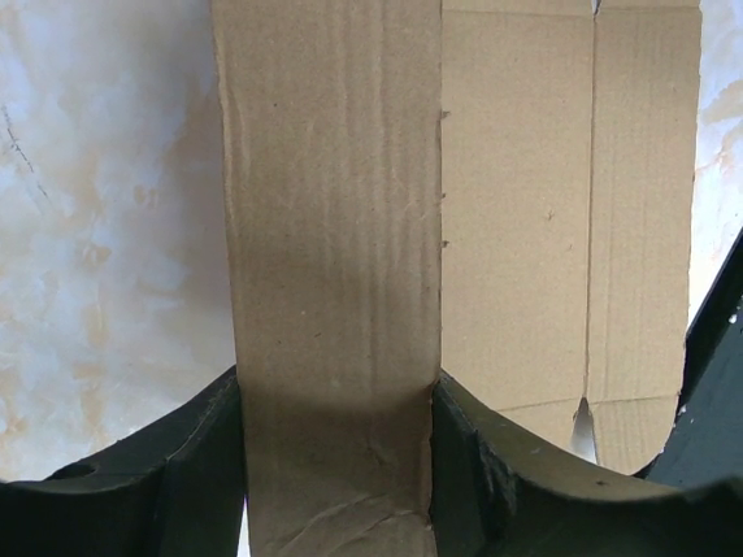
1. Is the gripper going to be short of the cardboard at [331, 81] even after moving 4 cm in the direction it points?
Nope.
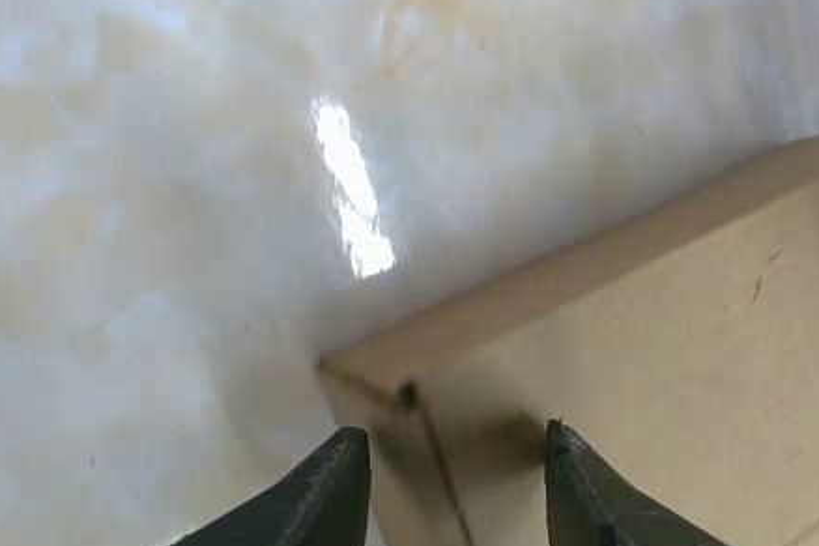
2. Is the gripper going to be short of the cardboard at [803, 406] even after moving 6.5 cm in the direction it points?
Nope.
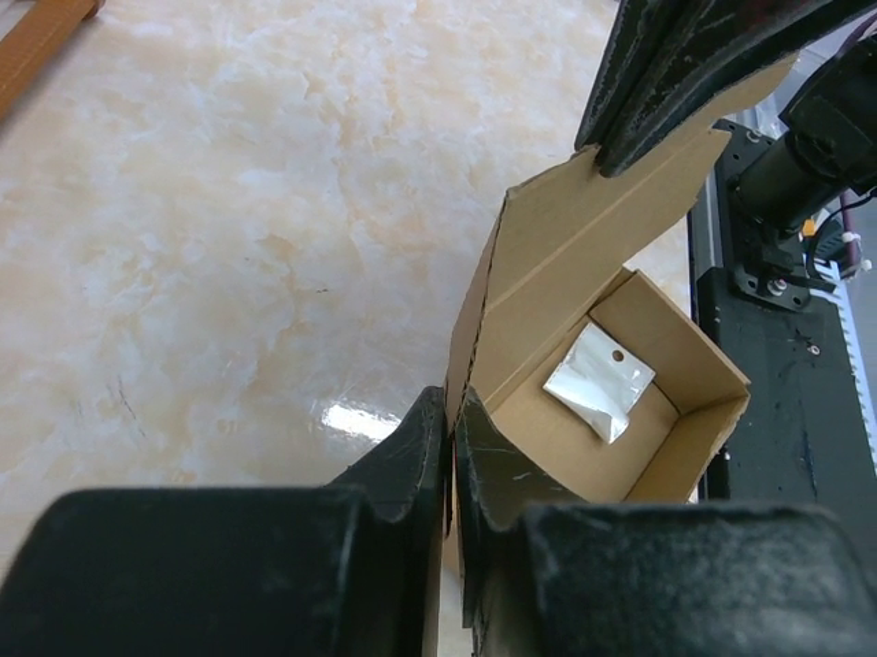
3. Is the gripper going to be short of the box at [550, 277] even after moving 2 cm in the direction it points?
Yep.
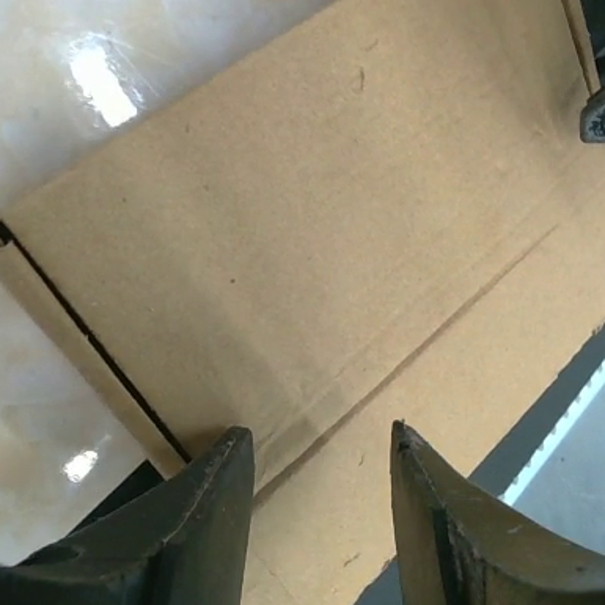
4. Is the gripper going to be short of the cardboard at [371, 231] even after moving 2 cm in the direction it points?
Yep.
